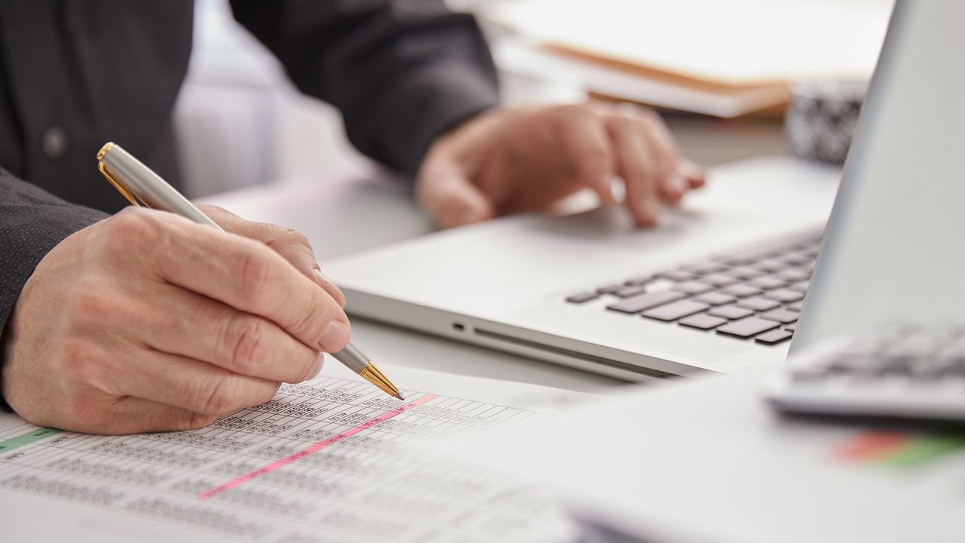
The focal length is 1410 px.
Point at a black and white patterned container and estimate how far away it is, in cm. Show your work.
Pixel: (823, 119)
Edges: (802, 157), (844, 81)
Span in pixels = sqrt((844 - 802)^2 + (157 - 81)^2) = 87 px
Real span: about 5.2 cm
Depth = focal length * real span / span in pixels = 1410 * 5.2 / 87 = 84.3 cm
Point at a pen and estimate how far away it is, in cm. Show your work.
Pixel: (176, 203)
Edges: (100, 148), (404, 397)
Span in pixels = sqrt((404 - 100)^2 + (397 - 148)^2) = 393 px
Real span: about 13.2 cm
Depth = focal length * real span / span in pixels = 1410 * 13.2 / 393 = 47.4 cm
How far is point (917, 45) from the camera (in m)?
0.438
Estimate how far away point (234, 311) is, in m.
0.459
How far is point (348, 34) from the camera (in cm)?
85.4
